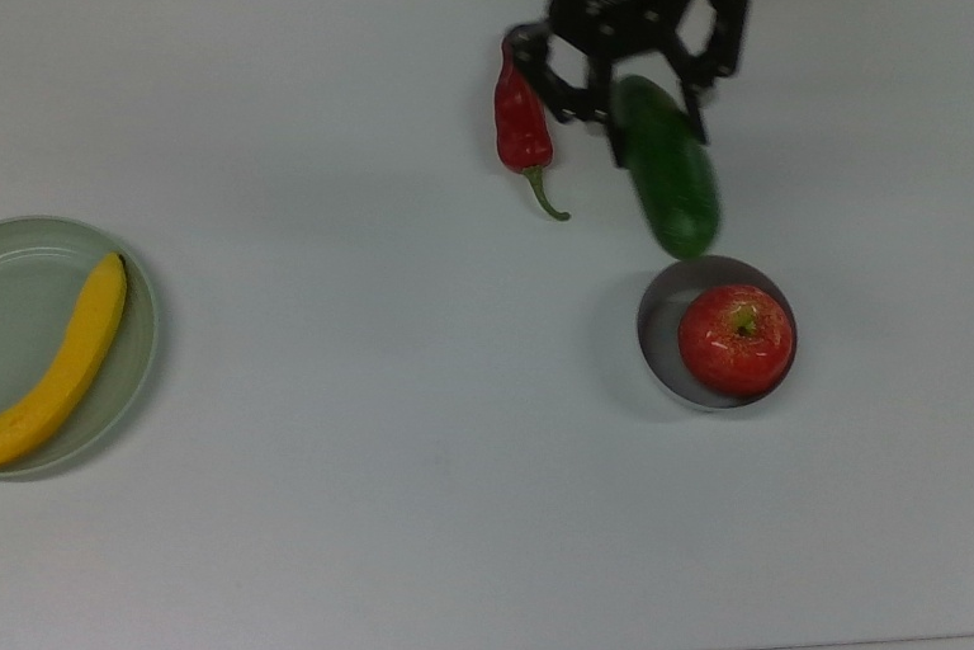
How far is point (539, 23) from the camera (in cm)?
62.5
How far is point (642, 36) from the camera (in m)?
0.625
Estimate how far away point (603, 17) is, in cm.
61.2
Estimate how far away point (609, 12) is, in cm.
61.4
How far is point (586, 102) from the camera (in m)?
0.647
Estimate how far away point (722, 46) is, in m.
0.631
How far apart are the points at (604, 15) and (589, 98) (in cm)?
5.3
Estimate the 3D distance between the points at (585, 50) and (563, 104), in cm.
3.6
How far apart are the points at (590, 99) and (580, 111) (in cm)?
1.3
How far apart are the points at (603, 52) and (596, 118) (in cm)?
4.6
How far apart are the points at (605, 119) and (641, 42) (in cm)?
5.3
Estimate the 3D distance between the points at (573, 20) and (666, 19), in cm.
5.1
